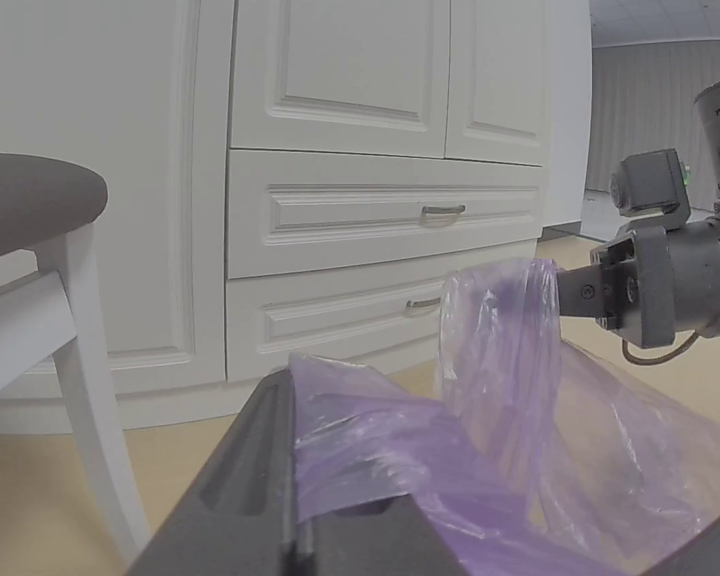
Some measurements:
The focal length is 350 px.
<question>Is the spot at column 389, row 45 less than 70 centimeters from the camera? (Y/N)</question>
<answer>Y</answer>
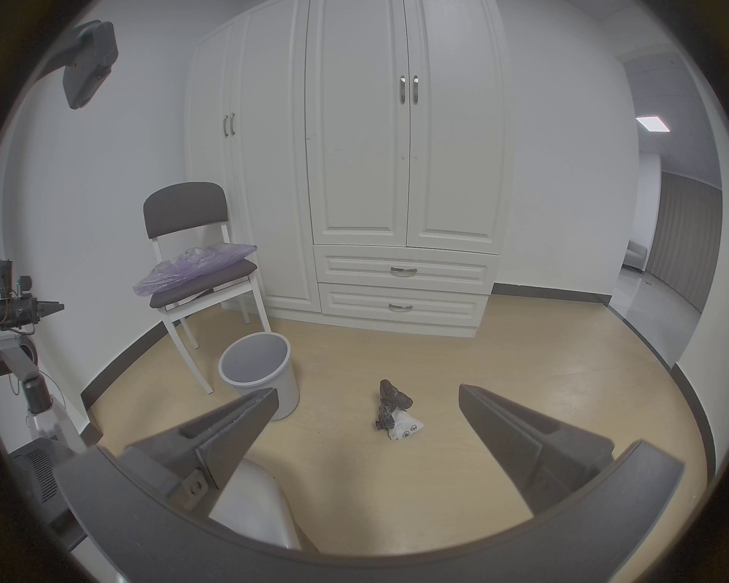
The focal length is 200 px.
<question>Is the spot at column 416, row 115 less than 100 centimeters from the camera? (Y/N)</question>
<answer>Y</answer>
